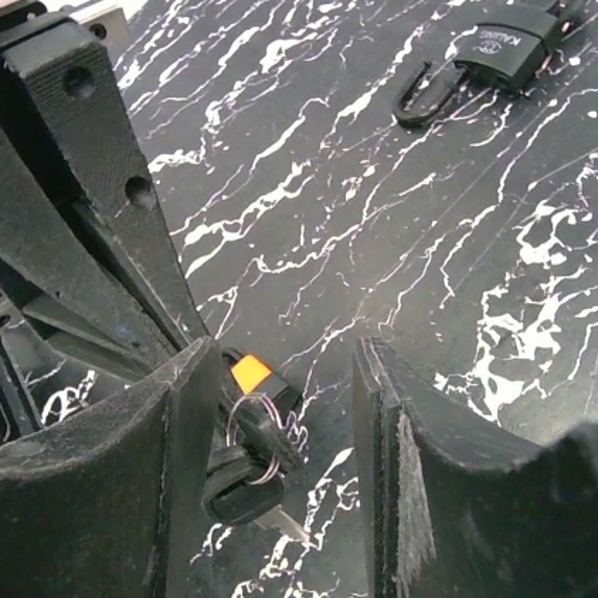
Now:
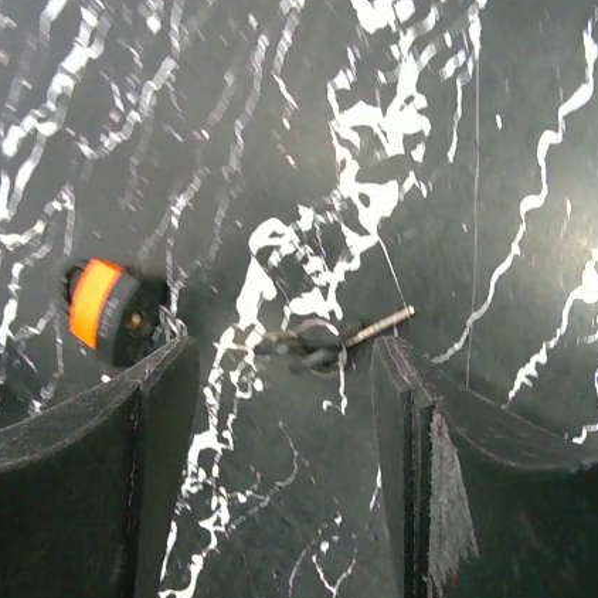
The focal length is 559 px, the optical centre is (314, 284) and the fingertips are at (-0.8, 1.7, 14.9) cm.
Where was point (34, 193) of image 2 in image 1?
[203, 283]
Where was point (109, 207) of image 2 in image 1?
[268, 316]
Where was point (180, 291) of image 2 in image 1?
[311, 403]
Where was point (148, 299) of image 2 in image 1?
[286, 402]
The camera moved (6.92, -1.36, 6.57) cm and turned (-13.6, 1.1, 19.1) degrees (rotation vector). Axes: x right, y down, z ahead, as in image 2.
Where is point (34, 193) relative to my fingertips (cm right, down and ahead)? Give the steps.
Same point in image 1: (203, 283)
Lens distortion: small
With the camera's turn undone = (203, 283) rotated by (13.6, -1.1, -19.1) degrees = (173, 190)
Disparity in x = 173 − 34 = 139 px
Pixels from centre = 173 − 314 = -141 px
Depth = (focal length × move right − pixels from centre × move ahead) / disparity = (559 × 6.92 − (-141) × 6.57) / 139 = (3868.28 − (-926.37)) / 139 = 4794.65 / 139 = 34.5 cm
Right of the camera = (x − centre x) × depth / focal length = (34 − 314) × 34.5 / 559 = -17.3 cm
Down from the camera = (y − centre y) × depth / focal length = (193 − 284) × 34.5 / 559 = -5.6 cm
From the fingertips = (right, down, depth) − fingertips = (-17.3, -5.6, 34.5) − (-0.8, 1.7, 14.9) = (-16.5, -7.3, 19.6) cm
Would the fingertips close on that exact spot? no
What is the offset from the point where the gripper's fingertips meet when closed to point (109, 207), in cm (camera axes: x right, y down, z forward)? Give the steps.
Same point in image 1: (268, 316)
Lens distortion: small
With the camera's turn undone = (268, 316) rotated by (13.6, -1.1, -19.1) degrees = (248, 200)
Disparity in x = 248 − 109 = 139 px
Pixels from centre = 248 − 314 = -66 px
Depth = (focal length × move right − pixels from centre × move ahead) / disparity = (559 × 6.92 − (-66) × 6.57) / 139 = (3868.28 − (-433.62)) / 139 = 4301.9 / 139 = 30.9 cm
Right of the camera = (x − centre x) × depth / focal length = (109 − 314) × 30.9 / 559 = -11.3 cm
Down from the camera = (y − centre y) × depth / focal length = (207 − 284) × 30.9 / 559 = -4.3 cm
From the fingertips = (right, down, depth) − fingertips = (-11.3, -4.3, 30.9) − (-0.8, 1.7, 14.9) = (-10.5, -6.0, 16.0) cm
Would the fingertips close on that exact spot? no
